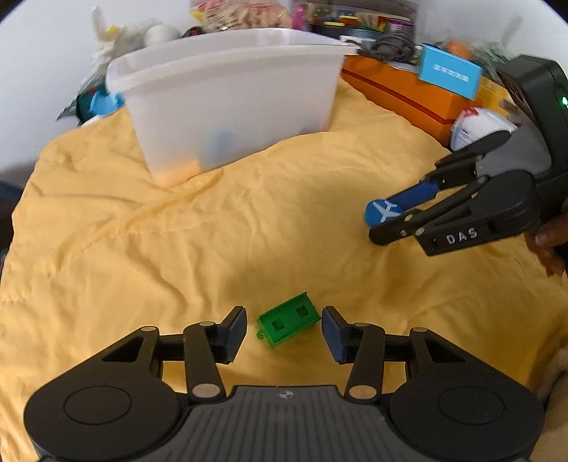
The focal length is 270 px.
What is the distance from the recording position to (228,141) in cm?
25.9

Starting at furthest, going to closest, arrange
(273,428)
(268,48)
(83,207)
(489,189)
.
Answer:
(83,207) → (268,48) → (489,189) → (273,428)

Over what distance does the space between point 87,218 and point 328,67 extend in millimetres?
312

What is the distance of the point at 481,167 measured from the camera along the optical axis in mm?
144

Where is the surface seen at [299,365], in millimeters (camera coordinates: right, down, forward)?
(10, 70, 156)

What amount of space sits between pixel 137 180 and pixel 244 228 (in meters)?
0.16

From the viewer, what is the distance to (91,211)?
0.747 ft

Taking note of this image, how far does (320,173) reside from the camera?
27.4 cm

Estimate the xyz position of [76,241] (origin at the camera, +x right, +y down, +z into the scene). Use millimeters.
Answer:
(-205, -12, 203)

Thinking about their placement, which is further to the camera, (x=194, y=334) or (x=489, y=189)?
(x=489, y=189)

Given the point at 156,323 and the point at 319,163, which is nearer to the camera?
the point at 156,323

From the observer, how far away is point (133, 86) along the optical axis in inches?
5.81

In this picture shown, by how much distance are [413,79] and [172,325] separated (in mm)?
472

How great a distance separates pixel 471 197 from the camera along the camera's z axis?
0.14 m

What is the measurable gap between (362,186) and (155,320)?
230mm

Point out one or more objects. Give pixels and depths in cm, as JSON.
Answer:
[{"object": "blue card", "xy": [449, 71], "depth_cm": 26.9}, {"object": "stamp", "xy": [385, 211], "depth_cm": 21.3}, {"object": "small green block", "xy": [288, 320], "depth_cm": 16.3}, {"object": "yellow quilt", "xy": [213, 249], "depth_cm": 20.9}, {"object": "orange box", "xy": [408, 92], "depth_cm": 35.2}, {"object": "translucent white bin", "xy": [227, 100], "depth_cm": 21.8}]

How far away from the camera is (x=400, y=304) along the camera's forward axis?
17.9cm

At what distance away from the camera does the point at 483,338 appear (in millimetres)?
156
